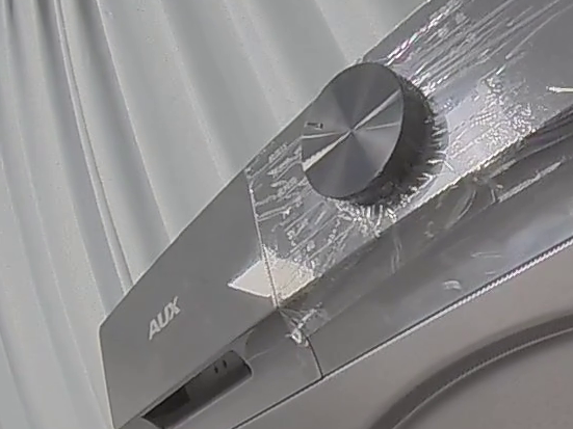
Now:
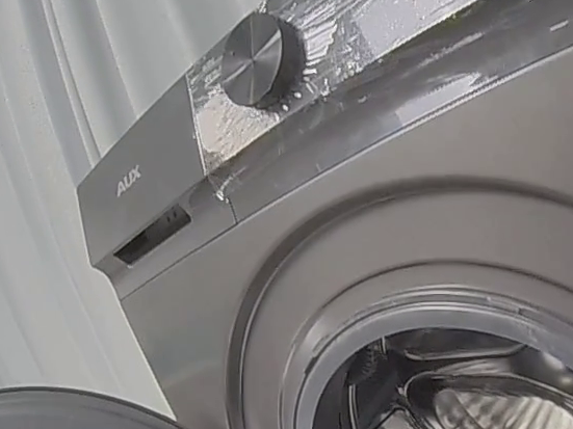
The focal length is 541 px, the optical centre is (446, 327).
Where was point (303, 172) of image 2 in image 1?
[432, 297]
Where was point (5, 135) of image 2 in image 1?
[40, 276]
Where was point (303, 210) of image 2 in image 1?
[431, 355]
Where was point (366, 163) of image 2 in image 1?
[538, 274]
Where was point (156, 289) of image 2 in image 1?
out of view
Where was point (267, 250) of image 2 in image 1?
[371, 417]
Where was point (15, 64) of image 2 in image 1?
[51, 203]
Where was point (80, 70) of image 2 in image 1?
[117, 208]
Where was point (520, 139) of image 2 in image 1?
out of view
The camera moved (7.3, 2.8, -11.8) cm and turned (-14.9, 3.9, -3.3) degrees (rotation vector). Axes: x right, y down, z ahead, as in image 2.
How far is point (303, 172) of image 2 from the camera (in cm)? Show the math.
Same point in image 1: (432, 297)
Lens distortion: too large to triangulate
Depth ≈ 32.9 cm
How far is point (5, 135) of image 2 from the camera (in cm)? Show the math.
Same point in image 1: (40, 276)
Lens distortion: too large to triangulate
Depth ≈ 132.2 cm
